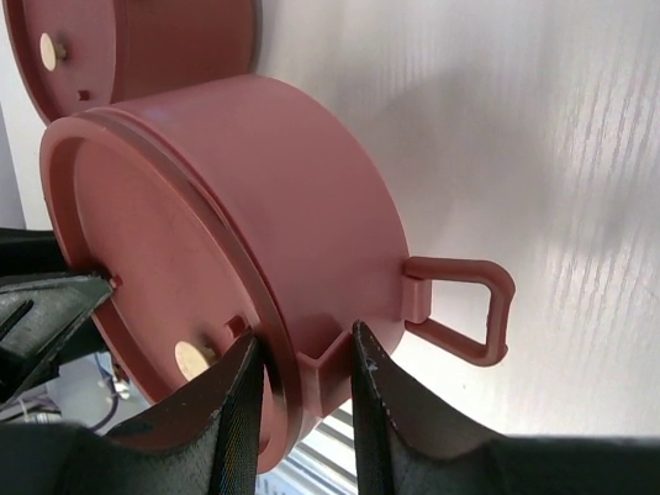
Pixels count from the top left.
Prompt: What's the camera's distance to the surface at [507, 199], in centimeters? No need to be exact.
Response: 22

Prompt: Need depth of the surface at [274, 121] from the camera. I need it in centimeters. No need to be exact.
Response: 14

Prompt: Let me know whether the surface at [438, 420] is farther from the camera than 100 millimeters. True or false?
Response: False

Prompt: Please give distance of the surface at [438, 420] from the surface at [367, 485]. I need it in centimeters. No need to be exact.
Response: 2

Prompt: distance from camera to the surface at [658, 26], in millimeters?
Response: 173

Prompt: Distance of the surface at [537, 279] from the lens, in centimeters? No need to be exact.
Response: 22

